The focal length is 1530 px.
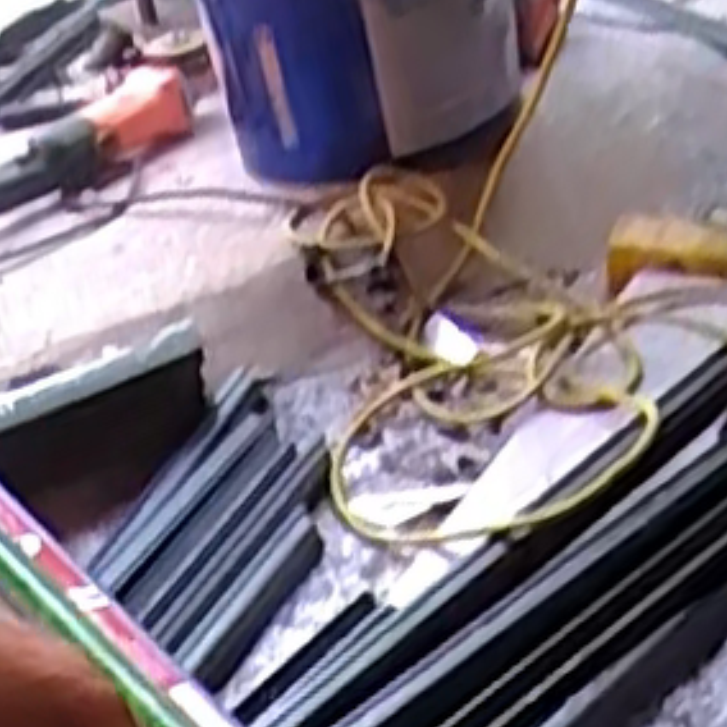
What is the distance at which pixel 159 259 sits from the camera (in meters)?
1.258

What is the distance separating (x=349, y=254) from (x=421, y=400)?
0.151 metres

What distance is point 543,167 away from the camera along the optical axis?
1.391 meters

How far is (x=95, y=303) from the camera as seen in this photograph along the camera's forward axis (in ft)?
3.994

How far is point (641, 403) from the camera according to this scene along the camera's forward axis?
3.531 feet

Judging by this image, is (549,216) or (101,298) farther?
(549,216)

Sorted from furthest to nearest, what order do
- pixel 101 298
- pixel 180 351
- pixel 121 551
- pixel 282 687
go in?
pixel 101 298, pixel 180 351, pixel 121 551, pixel 282 687

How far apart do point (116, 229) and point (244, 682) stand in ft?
1.710

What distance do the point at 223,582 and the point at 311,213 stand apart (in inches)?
15.48

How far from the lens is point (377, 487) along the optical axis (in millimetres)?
1110

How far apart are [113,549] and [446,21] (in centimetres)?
54.0

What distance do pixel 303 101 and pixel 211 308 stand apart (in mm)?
229

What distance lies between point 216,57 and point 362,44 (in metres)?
0.268

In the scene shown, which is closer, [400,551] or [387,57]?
[400,551]

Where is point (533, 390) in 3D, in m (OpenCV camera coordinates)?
(0.123, 0.020, 1.123)

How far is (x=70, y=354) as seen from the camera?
1146 mm

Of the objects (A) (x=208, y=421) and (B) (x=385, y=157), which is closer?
(A) (x=208, y=421)

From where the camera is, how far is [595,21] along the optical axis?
4.956ft

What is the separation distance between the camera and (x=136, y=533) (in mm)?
1025

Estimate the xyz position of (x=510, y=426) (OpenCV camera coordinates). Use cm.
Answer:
(10.6, 4.6, 111.3)

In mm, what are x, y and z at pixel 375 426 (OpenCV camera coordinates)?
(8, 47, 1134)

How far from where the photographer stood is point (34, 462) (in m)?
1.061

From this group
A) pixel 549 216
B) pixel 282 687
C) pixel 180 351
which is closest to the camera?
pixel 282 687
